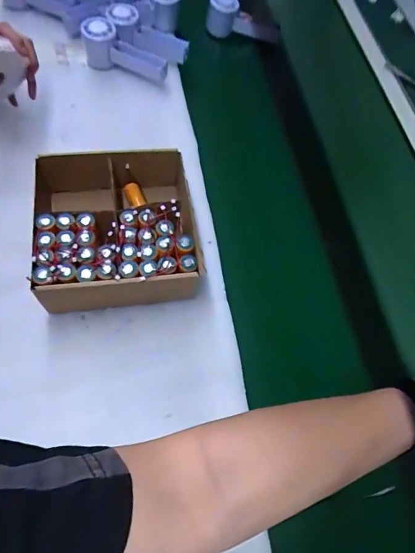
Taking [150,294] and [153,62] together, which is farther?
[153,62]

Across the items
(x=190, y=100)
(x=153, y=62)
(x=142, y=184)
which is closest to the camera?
(x=142, y=184)

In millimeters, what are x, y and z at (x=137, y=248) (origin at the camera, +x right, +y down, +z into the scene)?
(-82, -33, 443)

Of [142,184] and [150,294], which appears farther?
[142,184]

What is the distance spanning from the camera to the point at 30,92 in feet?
1.86

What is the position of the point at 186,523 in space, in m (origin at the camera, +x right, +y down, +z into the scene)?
(-0.011, 0.136, 0.209)

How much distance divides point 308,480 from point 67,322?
32.8cm

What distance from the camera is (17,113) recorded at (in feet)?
1.98

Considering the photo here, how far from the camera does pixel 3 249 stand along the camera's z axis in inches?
19.51

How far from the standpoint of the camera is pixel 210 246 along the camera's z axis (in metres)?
0.54

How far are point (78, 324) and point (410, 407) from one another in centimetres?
36.6

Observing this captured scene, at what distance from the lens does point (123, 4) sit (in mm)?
672

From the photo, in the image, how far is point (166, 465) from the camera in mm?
217

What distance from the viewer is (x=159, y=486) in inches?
8.23

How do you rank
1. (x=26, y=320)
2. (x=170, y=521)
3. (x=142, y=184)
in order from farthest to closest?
(x=142, y=184), (x=26, y=320), (x=170, y=521)

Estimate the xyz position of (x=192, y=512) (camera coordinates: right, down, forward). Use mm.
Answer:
(-8, 132, 211)

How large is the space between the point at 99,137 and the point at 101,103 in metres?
0.07

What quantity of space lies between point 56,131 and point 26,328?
1.178 ft

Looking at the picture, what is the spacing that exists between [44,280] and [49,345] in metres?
0.09

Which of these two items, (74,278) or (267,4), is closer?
(74,278)

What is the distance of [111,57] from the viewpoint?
2.171ft

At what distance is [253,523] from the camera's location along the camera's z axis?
9.30 inches

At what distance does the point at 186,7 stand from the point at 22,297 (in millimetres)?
628
